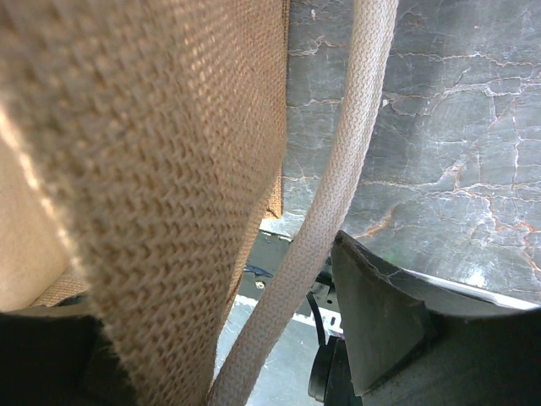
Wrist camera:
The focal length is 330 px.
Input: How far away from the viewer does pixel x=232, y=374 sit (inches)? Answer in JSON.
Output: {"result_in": 4.2}
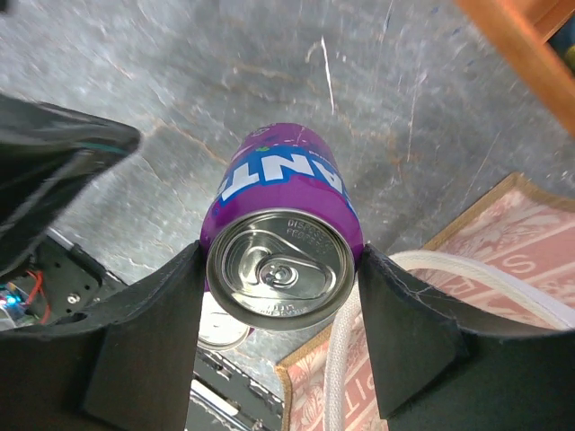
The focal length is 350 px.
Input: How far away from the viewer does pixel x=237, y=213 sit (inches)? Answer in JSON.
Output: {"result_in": 4.8}
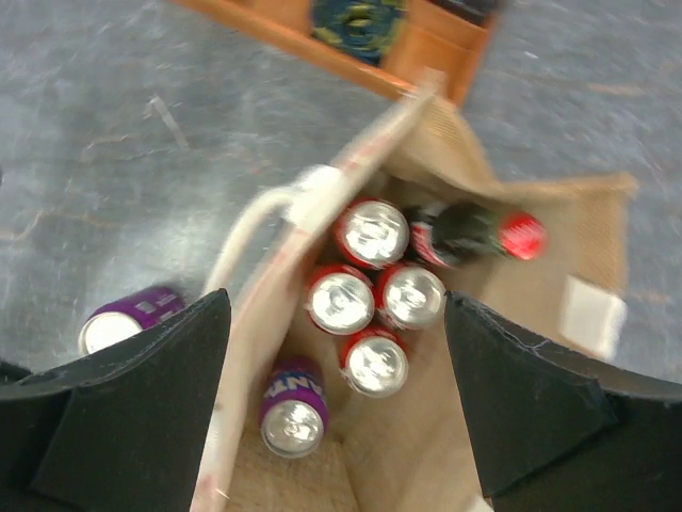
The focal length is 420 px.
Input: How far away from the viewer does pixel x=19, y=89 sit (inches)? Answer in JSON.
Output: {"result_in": 17.2}
